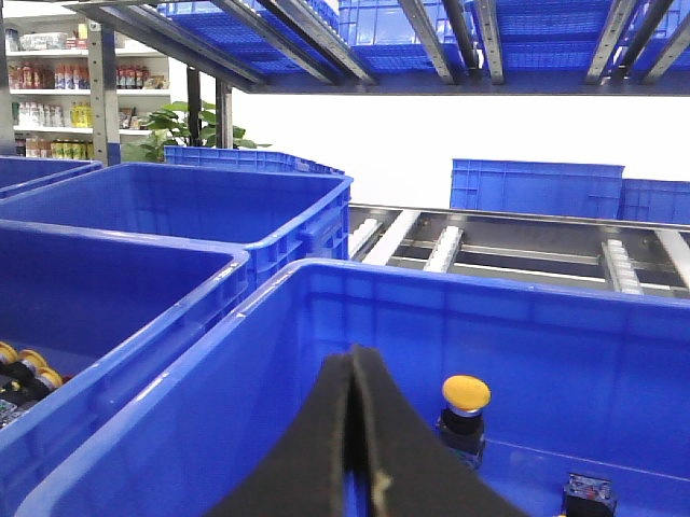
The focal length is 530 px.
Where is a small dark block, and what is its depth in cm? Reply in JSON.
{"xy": [590, 493], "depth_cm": 40.1}
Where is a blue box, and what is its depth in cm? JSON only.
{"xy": [323, 278], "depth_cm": 49.3}
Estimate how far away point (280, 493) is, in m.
0.066
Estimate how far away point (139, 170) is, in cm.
91.2
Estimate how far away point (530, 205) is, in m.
1.460
